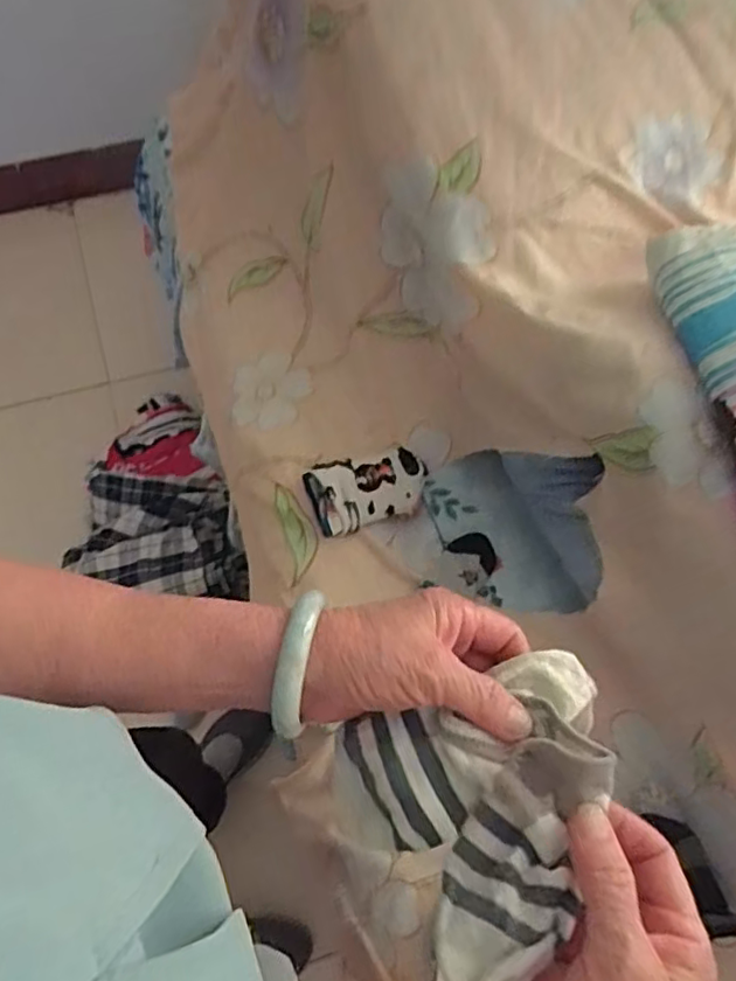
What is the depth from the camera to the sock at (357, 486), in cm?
80.8
